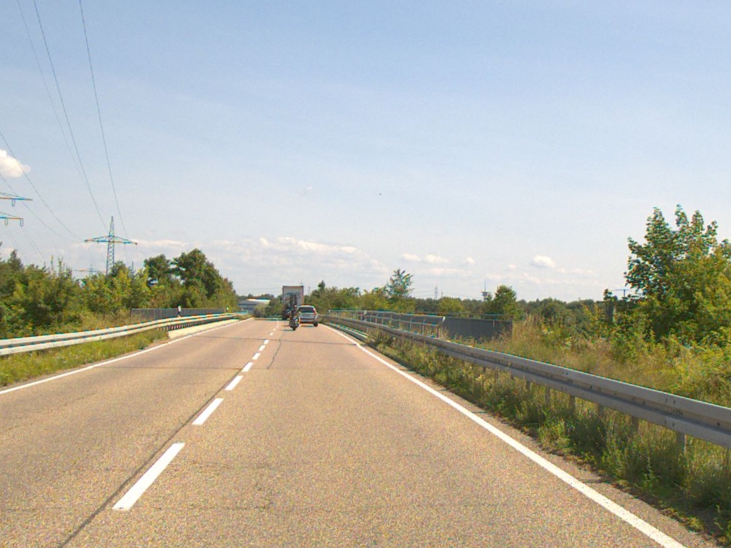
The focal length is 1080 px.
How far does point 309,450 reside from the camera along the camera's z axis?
11724 mm

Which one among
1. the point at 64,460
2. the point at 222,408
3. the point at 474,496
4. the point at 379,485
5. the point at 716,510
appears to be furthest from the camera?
the point at 222,408

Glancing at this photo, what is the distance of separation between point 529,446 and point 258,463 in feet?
10.3

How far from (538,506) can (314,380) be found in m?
14.7

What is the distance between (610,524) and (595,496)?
1.12m

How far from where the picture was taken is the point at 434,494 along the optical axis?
893 cm

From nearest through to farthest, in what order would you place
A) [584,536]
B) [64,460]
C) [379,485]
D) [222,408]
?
1. [584,536]
2. [379,485]
3. [64,460]
4. [222,408]

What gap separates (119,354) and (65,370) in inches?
292

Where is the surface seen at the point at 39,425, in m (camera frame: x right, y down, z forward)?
(-4.25, 1.88, 14.02)

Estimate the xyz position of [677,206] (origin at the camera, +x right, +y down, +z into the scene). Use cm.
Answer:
(875, -180, 3049)

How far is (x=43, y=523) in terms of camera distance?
7755 mm

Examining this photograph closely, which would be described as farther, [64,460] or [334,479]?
[64,460]

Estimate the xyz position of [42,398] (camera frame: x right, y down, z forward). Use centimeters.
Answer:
(-539, 198, 1798)

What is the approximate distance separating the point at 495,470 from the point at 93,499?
3796 mm

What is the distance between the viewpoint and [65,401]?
17.5 m

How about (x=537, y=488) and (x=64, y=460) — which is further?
(x=64, y=460)

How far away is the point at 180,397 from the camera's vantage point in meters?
18.4

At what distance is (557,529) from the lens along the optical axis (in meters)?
7.54

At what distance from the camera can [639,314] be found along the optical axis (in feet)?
93.1

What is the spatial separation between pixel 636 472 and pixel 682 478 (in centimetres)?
59

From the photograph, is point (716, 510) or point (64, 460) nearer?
point (716, 510)

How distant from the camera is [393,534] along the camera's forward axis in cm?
734

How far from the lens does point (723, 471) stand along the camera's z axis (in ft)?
27.9
